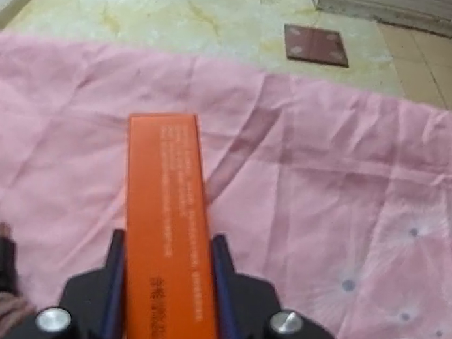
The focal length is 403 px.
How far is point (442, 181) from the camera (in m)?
0.147
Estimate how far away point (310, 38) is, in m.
1.581
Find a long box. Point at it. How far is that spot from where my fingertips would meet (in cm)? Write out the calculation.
Where the fingertips would meet: pixel (170, 263), depth ≈ 12.9 cm
Long box: pixel (172, 250), depth ≈ 10.9 cm
Ahead = object depth − fingertip depth = 10.9 − 12.9 = -2.0 cm
Right of the fingertips ≈ 0.0 cm
Down from the fingertips ≈ -0.9 cm
Straight-line distance = √(ahead² + right² + down²) = √((-2.0)² + 0.0² + (-0.9)²) = 2.2 cm
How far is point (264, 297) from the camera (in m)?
0.091
